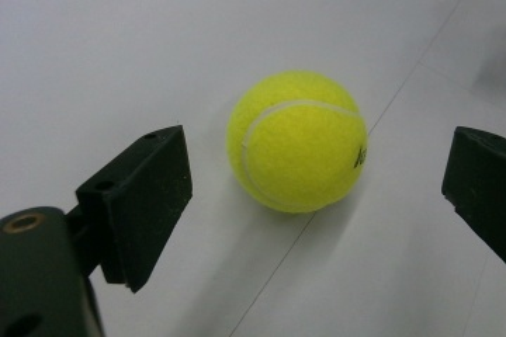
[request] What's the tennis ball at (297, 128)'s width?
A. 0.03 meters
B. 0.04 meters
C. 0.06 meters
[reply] C
